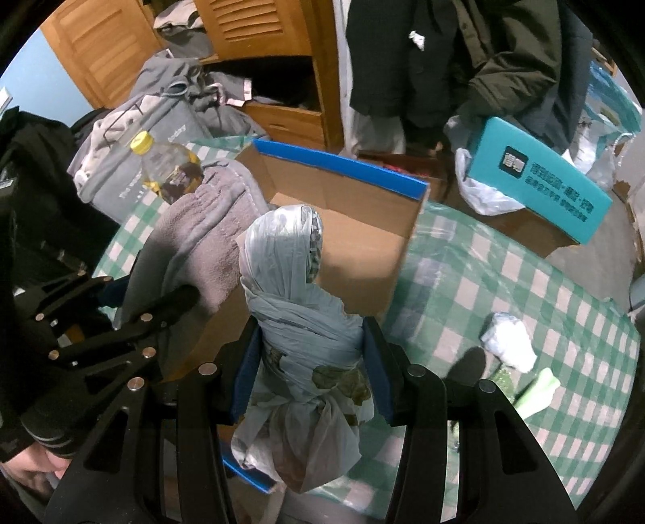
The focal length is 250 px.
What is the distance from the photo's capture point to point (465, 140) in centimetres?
42.7

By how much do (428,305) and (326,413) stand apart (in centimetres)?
21.3

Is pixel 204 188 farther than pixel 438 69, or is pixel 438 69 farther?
pixel 438 69

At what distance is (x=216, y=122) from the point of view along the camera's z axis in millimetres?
732

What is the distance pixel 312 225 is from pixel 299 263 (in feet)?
0.057

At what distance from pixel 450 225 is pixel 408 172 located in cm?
41.9

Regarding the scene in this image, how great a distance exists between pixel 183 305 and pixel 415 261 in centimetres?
26.2

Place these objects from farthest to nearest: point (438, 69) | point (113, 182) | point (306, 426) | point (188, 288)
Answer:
point (113, 182)
point (438, 69)
point (188, 288)
point (306, 426)

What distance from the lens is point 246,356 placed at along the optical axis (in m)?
0.085

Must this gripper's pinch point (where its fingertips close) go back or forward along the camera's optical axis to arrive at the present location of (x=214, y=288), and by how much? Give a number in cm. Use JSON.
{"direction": "forward", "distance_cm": 2.6}

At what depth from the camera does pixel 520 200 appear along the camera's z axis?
1.142ft

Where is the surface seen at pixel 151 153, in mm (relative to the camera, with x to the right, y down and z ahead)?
(-206, -137, 248)

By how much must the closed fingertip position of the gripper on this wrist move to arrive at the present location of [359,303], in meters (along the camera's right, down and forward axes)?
(0.055, 0.015, 0.162)

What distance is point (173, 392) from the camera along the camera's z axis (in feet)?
0.214

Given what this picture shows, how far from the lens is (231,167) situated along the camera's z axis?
0.451ft

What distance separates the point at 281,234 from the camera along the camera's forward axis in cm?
10.6

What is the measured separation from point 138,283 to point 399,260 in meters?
0.280

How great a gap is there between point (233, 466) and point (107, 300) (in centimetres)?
15.4

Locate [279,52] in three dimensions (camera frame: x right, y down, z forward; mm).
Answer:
(-93, -583, 512)

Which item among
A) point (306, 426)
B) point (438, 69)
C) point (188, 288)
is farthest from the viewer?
point (438, 69)

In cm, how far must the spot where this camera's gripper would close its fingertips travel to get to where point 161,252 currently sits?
10.8

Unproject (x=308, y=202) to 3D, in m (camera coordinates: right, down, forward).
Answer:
(-0.005, -0.086, 0.361)

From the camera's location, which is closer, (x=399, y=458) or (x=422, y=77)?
(x=399, y=458)

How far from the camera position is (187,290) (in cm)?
14.7

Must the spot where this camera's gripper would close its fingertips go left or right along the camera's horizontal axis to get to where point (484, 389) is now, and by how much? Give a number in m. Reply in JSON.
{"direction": "right", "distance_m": 0.055}

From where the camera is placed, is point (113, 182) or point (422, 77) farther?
point (113, 182)

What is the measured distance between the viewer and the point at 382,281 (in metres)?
0.296
